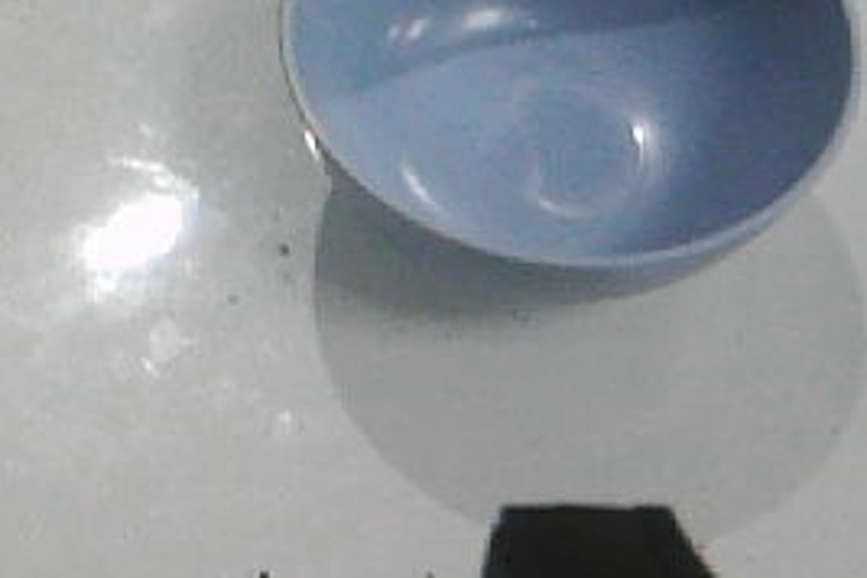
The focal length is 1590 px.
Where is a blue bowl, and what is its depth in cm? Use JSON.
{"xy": [566, 43], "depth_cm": 43.8}
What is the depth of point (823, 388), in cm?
38.7
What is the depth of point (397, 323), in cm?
40.3
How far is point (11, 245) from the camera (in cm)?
42.0
